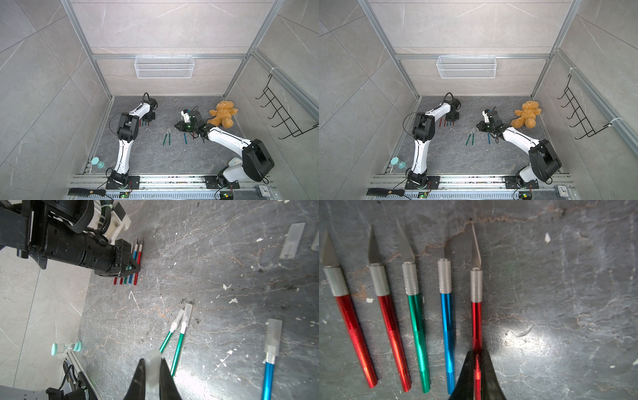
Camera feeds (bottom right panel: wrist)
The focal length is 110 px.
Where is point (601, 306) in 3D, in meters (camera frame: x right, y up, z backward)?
(0.083, -0.007, -0.075)

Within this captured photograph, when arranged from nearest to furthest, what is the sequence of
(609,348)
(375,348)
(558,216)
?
(558,216) → (609,348) → (375,348)

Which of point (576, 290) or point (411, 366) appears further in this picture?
point (411, 366)

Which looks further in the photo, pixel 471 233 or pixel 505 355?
pixel 505 355

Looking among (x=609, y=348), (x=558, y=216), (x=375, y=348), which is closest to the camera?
(x=558, y=216)

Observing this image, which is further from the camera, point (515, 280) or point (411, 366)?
point (411, 366)

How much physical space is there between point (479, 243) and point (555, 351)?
0.10 m

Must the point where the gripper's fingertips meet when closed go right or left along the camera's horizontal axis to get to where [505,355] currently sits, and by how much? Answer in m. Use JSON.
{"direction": "right", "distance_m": 0.023}

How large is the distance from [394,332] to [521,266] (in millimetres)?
109

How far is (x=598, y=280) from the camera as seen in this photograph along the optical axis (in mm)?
70

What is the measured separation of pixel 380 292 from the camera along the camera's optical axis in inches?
3.14

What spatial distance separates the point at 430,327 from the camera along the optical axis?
0.306ft

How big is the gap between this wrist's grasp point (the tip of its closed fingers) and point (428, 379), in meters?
0.06

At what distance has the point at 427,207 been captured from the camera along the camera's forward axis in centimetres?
6.7

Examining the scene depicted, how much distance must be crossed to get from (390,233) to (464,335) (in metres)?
0.09

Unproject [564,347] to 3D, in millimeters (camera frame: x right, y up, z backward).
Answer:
(67, -37, -87)

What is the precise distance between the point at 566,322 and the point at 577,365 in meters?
0.04

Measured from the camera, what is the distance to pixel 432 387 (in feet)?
0.38

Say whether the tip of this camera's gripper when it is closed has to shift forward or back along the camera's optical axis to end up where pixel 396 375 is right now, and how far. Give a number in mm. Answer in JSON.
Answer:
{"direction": "forward", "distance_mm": 20}

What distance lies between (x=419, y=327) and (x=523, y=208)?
0.337ft

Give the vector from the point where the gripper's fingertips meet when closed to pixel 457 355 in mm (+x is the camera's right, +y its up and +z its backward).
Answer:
(-19, 1, -5)

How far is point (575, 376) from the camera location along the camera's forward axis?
9.4 cm

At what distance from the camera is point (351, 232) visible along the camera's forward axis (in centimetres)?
7.6

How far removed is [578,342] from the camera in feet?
0.28

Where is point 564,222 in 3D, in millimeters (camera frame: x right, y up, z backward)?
(49, 39, -63)

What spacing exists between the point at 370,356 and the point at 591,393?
20.7 cm

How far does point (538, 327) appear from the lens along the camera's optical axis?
84 millimetres
